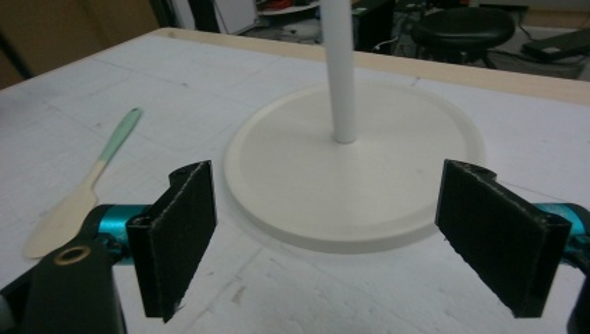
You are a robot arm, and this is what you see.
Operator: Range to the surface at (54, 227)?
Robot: 0.237 meters
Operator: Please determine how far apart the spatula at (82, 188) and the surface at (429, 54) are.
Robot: 1.062 meters
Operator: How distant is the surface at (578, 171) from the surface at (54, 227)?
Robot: 0.385 meters
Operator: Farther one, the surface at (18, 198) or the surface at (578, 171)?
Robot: the surface at (18, 198)
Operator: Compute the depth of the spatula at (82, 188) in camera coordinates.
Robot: 0.270 meters
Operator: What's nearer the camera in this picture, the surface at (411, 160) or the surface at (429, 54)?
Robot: the surface at (411, 160)
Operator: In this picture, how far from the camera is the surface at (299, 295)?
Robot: 0.167 meters
